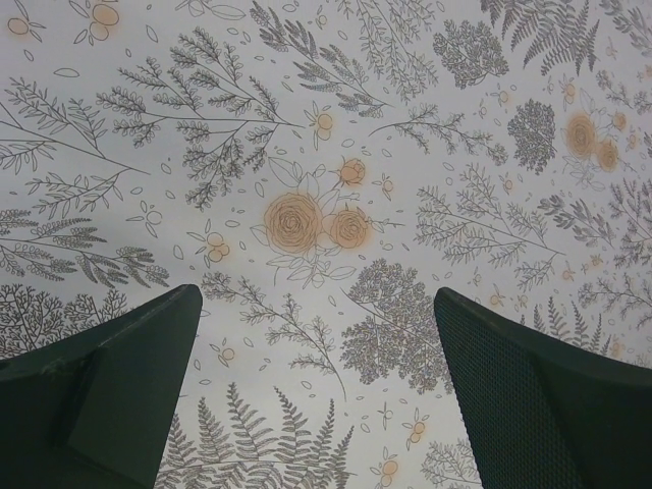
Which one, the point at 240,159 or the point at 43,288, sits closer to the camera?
the point at 43,288

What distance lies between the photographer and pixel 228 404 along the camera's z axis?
0.251 meters

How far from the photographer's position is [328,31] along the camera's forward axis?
26.6 centimetres

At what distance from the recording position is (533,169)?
0.341 metres

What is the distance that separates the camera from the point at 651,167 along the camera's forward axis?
0.402 m

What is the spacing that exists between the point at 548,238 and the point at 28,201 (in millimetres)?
385

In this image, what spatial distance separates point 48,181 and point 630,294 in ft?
1.645

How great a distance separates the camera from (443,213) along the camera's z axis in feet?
1.008

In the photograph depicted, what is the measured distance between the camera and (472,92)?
12.33 inches

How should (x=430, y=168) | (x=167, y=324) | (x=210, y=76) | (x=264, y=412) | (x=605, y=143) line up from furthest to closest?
(x=605, y=143), (x=430, y=168), (x=264, y=412), (x=210, y=76), (x=167, y=324)

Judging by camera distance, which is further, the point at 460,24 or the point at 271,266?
the point at 460,24

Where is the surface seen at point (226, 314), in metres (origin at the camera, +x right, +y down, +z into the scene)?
(-0.057, 0.041, 0.248)

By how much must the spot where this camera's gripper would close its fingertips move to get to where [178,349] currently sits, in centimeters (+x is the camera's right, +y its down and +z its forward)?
(-4.4, 1.5, -2.0)

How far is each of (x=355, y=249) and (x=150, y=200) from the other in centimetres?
13.5

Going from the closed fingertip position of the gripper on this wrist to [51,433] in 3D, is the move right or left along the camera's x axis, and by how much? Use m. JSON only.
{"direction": "left", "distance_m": 0.045}

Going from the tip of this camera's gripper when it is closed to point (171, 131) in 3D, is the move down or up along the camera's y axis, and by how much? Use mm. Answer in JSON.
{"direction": "up", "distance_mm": 86}

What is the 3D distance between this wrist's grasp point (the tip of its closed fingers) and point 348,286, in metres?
0.132

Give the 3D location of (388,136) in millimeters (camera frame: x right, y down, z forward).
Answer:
(51, -81, 286)

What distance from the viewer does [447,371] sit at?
0.315 m

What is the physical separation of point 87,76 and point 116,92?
16 millimetres

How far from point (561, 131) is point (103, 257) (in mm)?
378

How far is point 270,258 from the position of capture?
0.257m

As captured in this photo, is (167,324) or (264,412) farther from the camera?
(264,412)

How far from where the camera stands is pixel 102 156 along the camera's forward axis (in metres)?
0.219

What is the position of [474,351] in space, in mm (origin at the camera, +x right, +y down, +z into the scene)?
(43, 29, 111)

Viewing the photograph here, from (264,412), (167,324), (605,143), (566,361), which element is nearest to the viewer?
(566,361)

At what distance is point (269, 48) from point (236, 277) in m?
0.146
